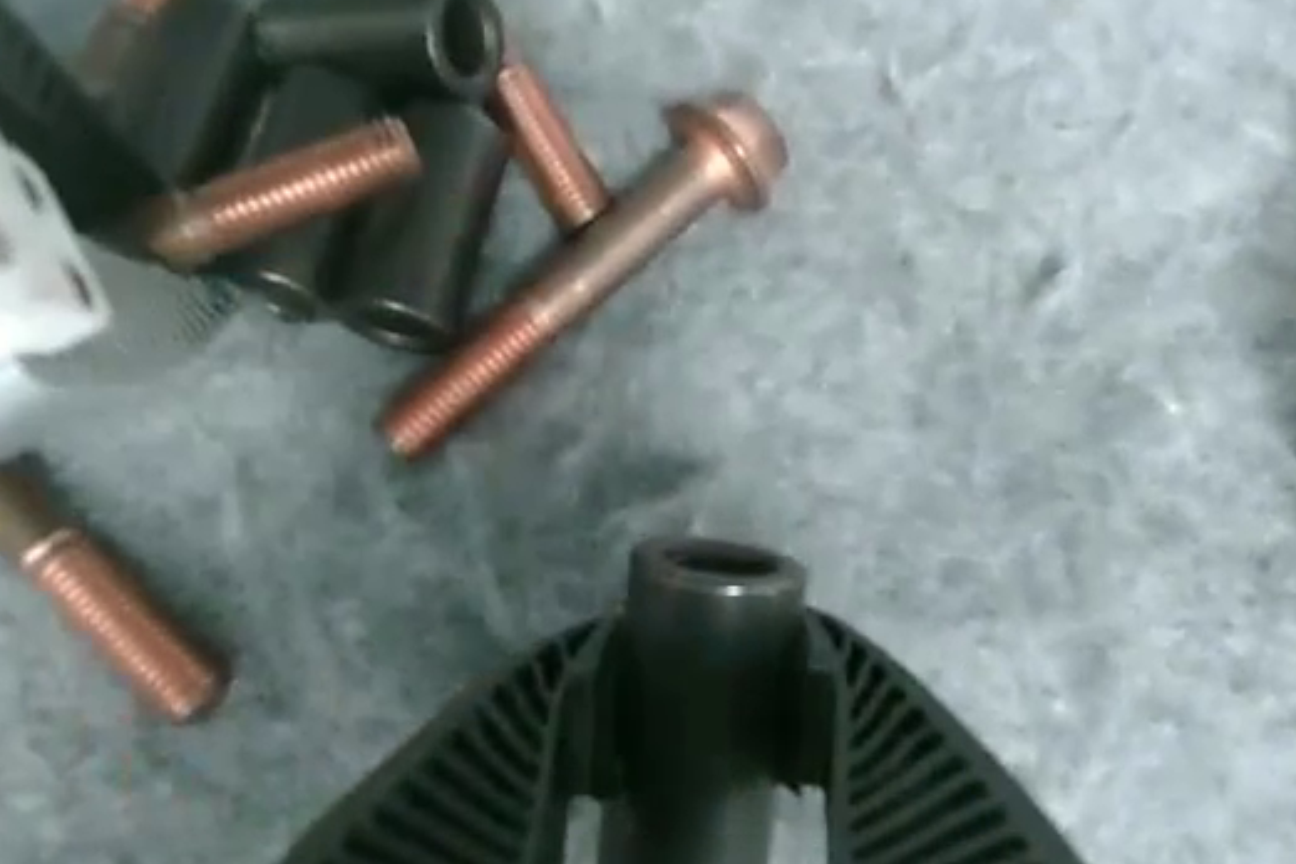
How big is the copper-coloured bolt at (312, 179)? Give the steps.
Actual size ≈ 3.6 cm
Edges: (146, 244), (410, 141)
Apparent size = sqrt((410 - 146)^2 + (244 - 141)^2) = 283 px
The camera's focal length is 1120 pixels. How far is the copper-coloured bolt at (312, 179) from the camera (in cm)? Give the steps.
Depth = focal length * actual size / apparent size = 1120 * 3.6 / 283 = 14.2 cm
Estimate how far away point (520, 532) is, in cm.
16.0
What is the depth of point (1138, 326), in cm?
17.7
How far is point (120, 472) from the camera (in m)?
0.159
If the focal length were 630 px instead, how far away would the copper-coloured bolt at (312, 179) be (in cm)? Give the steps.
Depth = focal length * actual size / apparent size = 630 * 3.6 / 283 = 8.0 cm
